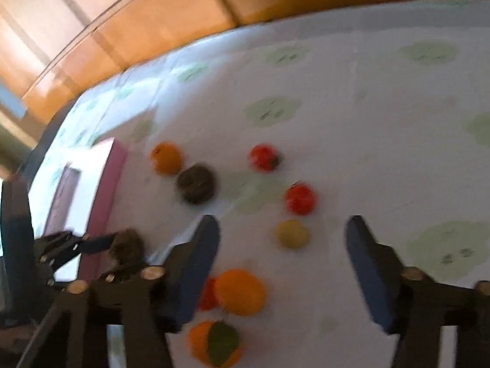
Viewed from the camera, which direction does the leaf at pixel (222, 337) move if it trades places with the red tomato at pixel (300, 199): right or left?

right

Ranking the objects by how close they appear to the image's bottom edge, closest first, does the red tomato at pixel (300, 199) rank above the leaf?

no

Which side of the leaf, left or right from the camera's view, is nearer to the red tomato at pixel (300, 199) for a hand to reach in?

right

